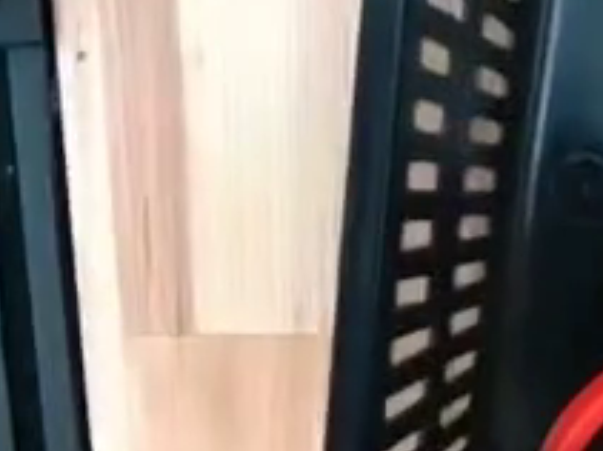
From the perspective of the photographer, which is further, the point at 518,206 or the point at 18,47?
the point at 18,47

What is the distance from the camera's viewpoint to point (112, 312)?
6.57 inches

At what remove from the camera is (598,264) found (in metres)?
0.141

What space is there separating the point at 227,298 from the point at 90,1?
5.3 centimetres

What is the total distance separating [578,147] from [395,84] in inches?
2.10

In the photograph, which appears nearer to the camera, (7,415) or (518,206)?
(518,206)

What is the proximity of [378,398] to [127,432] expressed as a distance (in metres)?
0.077

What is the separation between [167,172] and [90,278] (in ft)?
0.076

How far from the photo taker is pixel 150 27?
16.2 cm

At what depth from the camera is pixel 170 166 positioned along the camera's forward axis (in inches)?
6.40

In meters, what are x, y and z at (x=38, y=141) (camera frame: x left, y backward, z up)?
(0.042, -0.166, 0.013)

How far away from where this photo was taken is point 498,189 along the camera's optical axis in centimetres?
13.8

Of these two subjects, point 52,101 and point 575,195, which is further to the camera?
point 52,101

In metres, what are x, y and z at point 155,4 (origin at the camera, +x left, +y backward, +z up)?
(0.022, -0.161, 0.035)

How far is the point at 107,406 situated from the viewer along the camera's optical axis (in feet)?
0.552

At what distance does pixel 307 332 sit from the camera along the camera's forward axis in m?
0.157

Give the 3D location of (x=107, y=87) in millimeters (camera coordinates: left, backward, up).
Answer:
(31, -165, 22)

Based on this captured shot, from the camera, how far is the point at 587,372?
14.2 cm

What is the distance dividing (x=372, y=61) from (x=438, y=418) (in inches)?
2.00

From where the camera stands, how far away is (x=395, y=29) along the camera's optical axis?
9.8 centimetres

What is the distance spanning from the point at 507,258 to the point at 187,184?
0.055 meters
